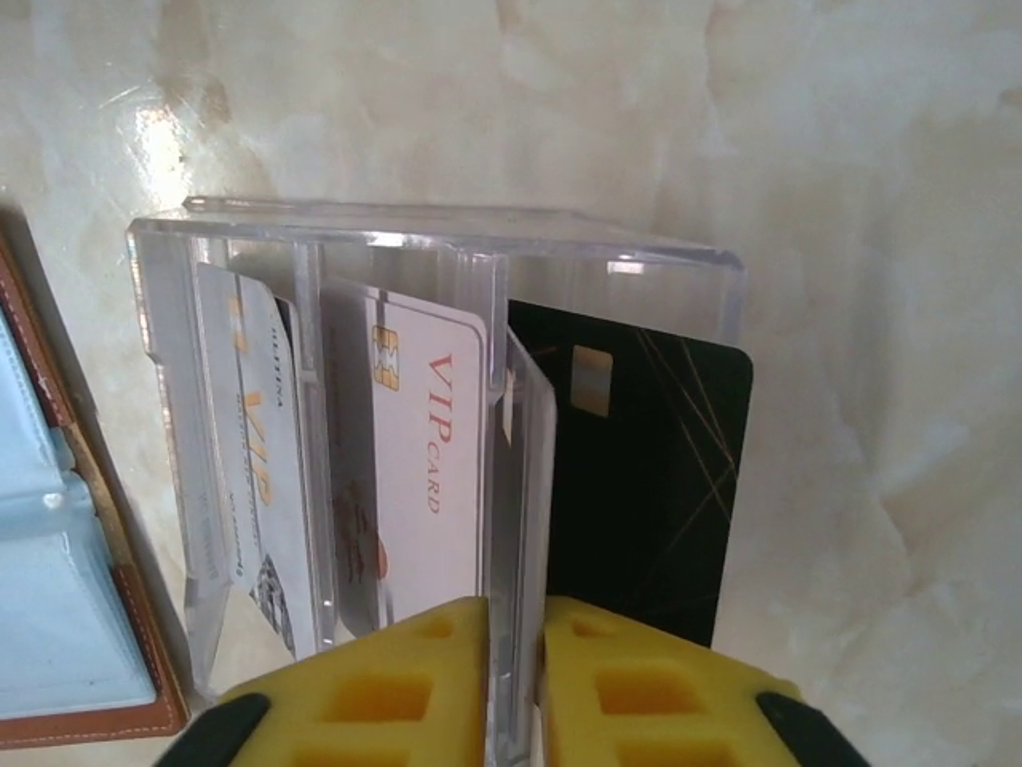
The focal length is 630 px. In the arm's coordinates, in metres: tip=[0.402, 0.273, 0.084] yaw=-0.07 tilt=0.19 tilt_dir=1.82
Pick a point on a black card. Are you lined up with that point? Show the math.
Black card: at (647, 481)
Spot straight below the gripper: (518, 592)
Gap right in the picture ≈ 0.020 m
Gap up in the picture ≈ 0.019 m
Picture right, in the arm's axes = (cos(yaw), sin(yaw)) = (cos(-0.07), sin(-0.07)) = (0.998, -0.070)
Picture up, in the arm's axes = (-sin(yaw), cos(yaw)) = (0.070, 0.998)
Move = gap right × picture right + gap up × picture up = 0.020 × (0.998, -0.070) + 0.019 × (0.070, 0.998) = (0.021, 0.018) m
Goal = tip + move = (0.402, 0.273) + (0.021, 0.018) = (0.423, 0.291) m
Distance to move = √(0.021² + 0.018²) = 0.028 m
Lined up (within 0.02 m)? 0.028 ≥ 0.02, so no
